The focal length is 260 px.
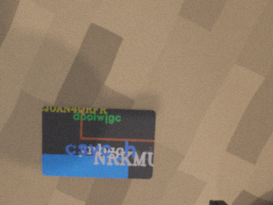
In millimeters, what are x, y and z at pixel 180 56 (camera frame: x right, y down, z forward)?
(32, -33, 198)

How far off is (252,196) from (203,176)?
43mm

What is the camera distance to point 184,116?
0.202m

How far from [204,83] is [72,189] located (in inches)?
5.10

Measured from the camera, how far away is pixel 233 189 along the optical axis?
209 mm

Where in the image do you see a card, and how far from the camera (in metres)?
[97, 142], 0.197 metres

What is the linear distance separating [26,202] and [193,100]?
152mm

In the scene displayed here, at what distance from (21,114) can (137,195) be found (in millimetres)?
109

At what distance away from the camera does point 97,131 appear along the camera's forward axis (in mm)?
196

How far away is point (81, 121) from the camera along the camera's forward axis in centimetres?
19.4

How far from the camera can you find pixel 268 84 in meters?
0.205

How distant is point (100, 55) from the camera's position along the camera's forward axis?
193 millimetres

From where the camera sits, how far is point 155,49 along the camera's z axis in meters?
0.196

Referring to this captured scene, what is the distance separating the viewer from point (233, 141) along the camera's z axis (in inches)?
8.12

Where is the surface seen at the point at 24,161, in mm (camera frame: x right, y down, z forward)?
(-87, 45, 194)
